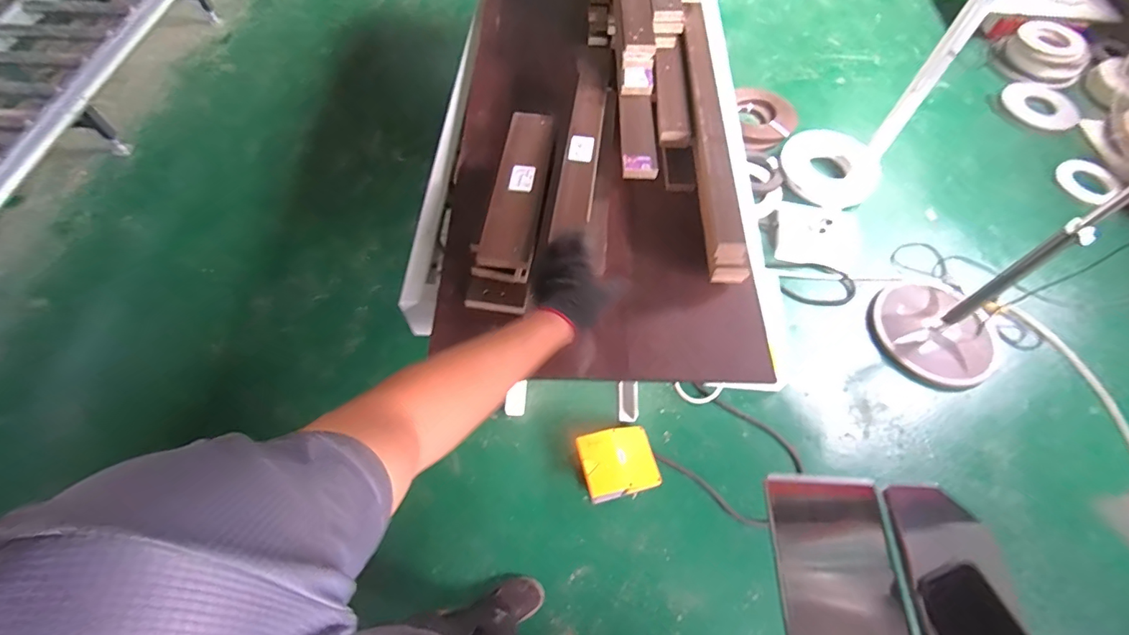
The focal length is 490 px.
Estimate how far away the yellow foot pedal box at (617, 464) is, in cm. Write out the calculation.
Opposite edges: (581, 472), (653, 453)
Physical size ≈ 22.0 cm
Size in pixels = √((653 - 581)² + (472 - 453)²) = 74 px
Distance from the camera = focal length · physical size / size in pixels = 490 · 22.0 / 74 = 145.7 cm
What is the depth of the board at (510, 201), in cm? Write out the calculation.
Opposite edges: (531, 113), (501, 269)
Physical size ≈ 29.3 cm
Size in pixels = √((531 - 501)² + (269 - 113)²) = 159 px
Distance from the camera = focal length · physical size / size in pixels = 490 · 29.3 / 159 = 90.3 cm
